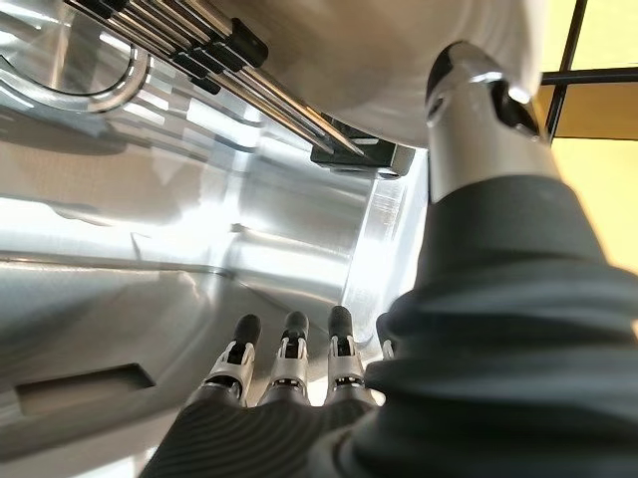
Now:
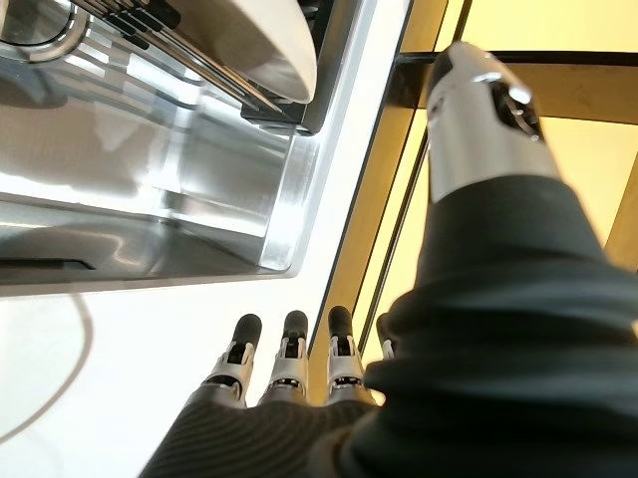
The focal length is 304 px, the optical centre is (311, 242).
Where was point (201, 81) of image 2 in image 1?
[263, 122]
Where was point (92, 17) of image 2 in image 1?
[153, 61]
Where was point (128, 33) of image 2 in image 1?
[197, 75]
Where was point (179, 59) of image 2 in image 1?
[254, 102]
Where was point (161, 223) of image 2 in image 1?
[217, 274]
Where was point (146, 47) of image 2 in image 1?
[216, 90]
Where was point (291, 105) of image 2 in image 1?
[377, 145]
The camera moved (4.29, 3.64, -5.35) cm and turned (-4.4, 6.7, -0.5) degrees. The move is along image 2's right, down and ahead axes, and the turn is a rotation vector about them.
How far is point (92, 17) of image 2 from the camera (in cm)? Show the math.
In image 1: (153, 61)
Lens distortion: small
Without the rotation = (153, 61) rotated by (4.4, -6.7, 0.5) degrees = (96, 11)
Parallax in y = 11 − 17 = -6 px, too small to triangulate
Depth ≈ 31.1 cm
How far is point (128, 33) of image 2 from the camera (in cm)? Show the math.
In image 1: (197, 75)
Lens distortion: small
Without the rotation = (197, 75) rotated by (4.4, -6.7, 0.5) degrees = (149, 32)
Parallax in x = 149 − 128 = 21 px
Pixels from centre = 149 − 311 = -162 px
Depth = (focal length × move right − pixels from centre × move ahead) / parallax = (304 × 4.29 − (-162) × (-5.35)) / 21 = (1304.16 − 866.7) / 21 = 437.46 / 21 = 20.8 cm
